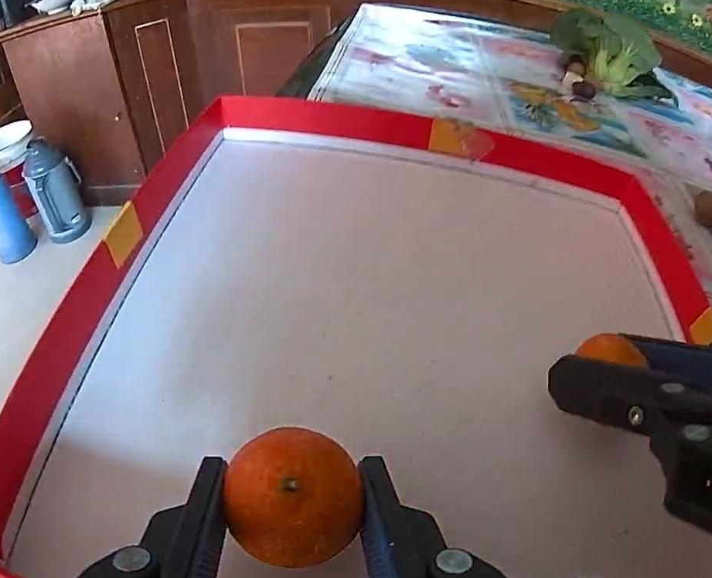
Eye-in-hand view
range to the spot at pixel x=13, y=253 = 49.3 inches.
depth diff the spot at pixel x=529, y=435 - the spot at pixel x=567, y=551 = 1.1 inches.
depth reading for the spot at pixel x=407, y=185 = 9.6 inches.
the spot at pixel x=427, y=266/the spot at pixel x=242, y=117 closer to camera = The spot at pixel x=427, y=266.
